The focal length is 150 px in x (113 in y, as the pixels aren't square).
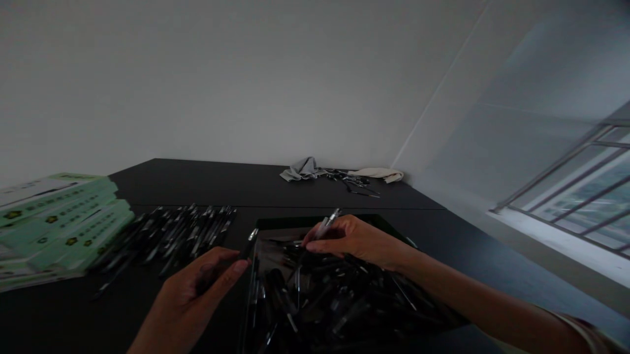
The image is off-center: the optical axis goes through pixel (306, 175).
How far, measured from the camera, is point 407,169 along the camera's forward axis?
0.80 metres

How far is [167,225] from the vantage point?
1.137ft

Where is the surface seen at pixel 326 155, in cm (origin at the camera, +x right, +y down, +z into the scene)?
(12.8, -17.4, 97.9)

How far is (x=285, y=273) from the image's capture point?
277 millimetres

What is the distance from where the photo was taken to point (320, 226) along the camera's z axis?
0.20 metres

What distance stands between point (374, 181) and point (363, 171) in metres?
0.11

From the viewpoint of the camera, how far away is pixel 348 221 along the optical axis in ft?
0.67

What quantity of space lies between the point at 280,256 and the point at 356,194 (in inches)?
16.29

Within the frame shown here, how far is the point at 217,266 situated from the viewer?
6.41 inches

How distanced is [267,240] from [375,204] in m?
0.41

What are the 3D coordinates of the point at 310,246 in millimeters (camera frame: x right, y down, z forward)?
(4, 117, 191)

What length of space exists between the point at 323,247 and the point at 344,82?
1.43 metres

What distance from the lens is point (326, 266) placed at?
0.29m

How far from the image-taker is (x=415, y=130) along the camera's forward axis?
0.78 m

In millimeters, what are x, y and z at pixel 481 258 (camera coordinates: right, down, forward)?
(540, 336, 468)

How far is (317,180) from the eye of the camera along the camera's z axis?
0.71 m
